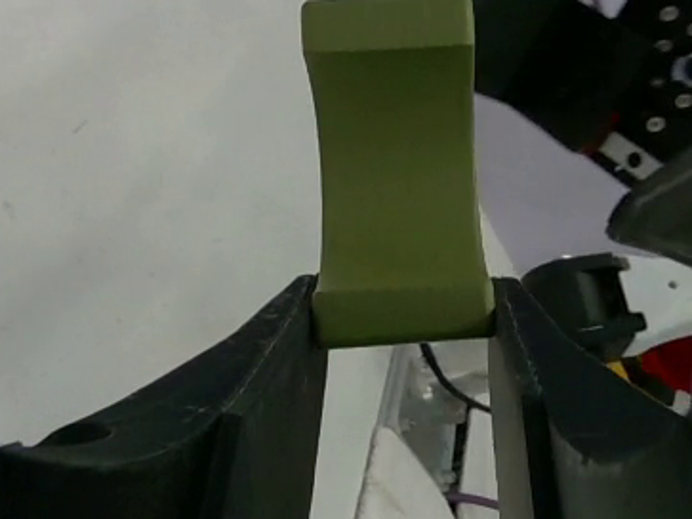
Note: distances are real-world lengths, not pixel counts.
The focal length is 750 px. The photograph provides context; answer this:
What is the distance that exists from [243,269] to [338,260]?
0.320m

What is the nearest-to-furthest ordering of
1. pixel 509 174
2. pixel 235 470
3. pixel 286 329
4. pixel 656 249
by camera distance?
pixel 235 470 < pixel 286 329 < pixel 656 249 < pixel 509 174

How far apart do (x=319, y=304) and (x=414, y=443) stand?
43.7cm

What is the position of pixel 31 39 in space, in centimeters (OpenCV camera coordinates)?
(-14.8, -10.5, 36.6)

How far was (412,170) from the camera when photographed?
137 mm

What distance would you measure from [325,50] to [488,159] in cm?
74.4

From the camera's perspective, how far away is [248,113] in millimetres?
516

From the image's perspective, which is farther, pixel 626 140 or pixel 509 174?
pixel 509 174

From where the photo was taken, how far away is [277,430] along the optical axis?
0.103 m

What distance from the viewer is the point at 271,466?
0.333ft

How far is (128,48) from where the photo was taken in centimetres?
42.7

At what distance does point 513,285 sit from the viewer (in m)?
0.136

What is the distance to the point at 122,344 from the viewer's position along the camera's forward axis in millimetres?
356

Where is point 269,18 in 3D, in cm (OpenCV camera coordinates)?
(-5.9, -19.0, 58.4)

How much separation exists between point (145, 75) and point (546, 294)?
31.3 cm

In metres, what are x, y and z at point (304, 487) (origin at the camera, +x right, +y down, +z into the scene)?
(-0.006, 0.036, 0.124)

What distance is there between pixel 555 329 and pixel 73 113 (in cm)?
32.1

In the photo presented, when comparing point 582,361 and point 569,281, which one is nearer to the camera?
point 582,361

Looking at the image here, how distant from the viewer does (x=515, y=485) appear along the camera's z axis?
0.092 metres

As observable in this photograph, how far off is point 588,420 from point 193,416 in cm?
4.2

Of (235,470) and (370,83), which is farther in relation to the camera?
(370,83)

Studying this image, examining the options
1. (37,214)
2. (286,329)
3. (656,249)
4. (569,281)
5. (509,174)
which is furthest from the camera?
(509,174)

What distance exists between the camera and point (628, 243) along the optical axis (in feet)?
0.685
